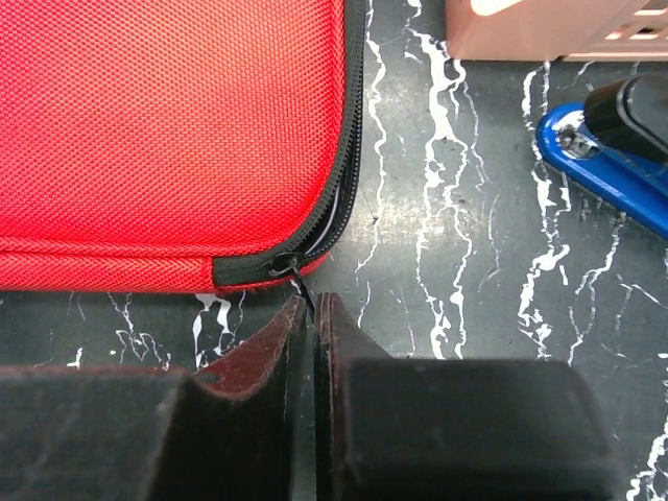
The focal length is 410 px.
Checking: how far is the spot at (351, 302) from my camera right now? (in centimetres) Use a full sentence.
The distance between the lens and the spot at (351, 302) is 23.0 centimetres.
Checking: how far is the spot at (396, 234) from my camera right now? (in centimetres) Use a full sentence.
The distance between the lens and the spot at (396, 234) is 23.3 centimetres.
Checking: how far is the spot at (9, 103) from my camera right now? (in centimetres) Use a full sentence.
The distance between the lens and the spot at (9, 103) is 13.2 centimetres.
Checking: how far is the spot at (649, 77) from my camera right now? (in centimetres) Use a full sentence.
The distance between the lens and the spot at (649, 77) is 17.9 centimetres.
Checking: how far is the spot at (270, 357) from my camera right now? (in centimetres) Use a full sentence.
The distance between the lens and the spot at (270, 357) is 8.4 centimetres.
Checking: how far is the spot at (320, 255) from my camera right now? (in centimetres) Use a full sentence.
The distance between the lens and the spot at (320, 255) is 15.8 centimetres.
